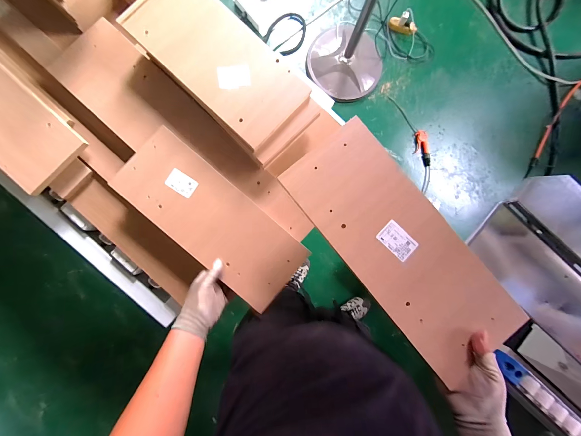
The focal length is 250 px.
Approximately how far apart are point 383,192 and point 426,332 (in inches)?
9.23

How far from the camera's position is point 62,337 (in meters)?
1.285

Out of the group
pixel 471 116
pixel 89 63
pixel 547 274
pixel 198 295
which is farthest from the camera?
pixel 471 116

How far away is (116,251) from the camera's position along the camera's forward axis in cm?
61.3

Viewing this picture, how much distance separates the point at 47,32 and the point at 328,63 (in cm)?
121.6

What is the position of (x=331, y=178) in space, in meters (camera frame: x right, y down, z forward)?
(0.068, -0.066, 0.416)

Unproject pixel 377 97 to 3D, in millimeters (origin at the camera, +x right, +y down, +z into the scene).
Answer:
(499, -691, 1450)

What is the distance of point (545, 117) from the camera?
150.6 cm

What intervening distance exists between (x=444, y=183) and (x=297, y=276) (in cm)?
100.4

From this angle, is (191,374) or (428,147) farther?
(428,147)

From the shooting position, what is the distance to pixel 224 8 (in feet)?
1.741

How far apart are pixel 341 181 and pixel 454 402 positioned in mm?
385

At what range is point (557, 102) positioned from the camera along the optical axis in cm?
151.5

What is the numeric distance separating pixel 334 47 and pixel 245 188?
130.2 centimetres

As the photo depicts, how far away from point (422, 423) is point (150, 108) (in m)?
0.731

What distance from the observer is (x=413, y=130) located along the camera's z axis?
4.765 ft

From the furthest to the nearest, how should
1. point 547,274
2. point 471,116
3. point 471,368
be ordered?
point 471,116, point 547,274, point 471,368

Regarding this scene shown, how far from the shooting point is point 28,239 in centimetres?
121.9

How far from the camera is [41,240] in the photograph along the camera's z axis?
1.216 meters

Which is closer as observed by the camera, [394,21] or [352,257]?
[352,257]

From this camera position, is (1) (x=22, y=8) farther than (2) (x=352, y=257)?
Yes

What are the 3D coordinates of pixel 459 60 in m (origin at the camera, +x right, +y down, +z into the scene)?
(0.979, -0.912, 1.464)

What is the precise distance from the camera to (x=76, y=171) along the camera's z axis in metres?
0.585
